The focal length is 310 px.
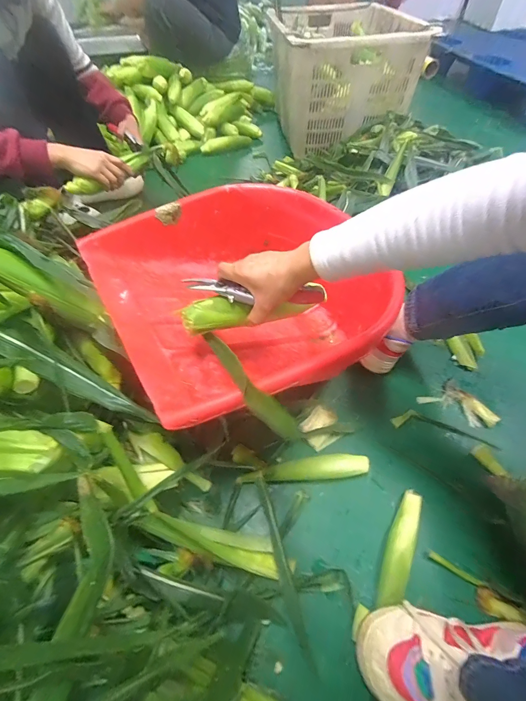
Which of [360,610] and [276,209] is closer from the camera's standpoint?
[360,610]

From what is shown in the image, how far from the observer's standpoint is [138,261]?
1.934 ft

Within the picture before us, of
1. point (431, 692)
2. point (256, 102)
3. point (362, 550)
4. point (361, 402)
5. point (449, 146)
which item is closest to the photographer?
point (431, 692)

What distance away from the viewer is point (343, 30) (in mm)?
1415

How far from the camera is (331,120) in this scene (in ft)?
3.53

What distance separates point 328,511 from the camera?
1.659ft

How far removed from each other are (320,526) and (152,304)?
0.45m

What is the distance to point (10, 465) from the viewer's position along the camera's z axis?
0.853 feet

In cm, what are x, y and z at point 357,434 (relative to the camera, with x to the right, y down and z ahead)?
(16.7, 14.8, 56.5)

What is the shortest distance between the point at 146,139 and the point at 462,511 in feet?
5.45

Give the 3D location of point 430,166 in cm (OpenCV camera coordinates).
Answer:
(46.8, -51.9, 85.0)

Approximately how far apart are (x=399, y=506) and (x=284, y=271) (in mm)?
403

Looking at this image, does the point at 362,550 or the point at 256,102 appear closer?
the point at 362,550

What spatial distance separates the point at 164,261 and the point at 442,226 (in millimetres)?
524

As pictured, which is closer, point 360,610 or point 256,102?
point 360,610

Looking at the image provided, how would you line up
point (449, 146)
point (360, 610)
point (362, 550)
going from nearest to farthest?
point (360, 610) < point (362, 550) < point (449, 146)

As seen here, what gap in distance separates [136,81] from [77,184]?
99.6 cm

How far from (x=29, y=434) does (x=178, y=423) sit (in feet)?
0.49

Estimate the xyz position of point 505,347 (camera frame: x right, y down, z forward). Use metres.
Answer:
(0.492, -0.009, 0.636)

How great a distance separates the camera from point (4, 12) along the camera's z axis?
25.65 inches

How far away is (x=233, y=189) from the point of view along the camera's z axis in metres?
0.63

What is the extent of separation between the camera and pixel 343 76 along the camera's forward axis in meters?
1.03

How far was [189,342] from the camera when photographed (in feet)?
1.57
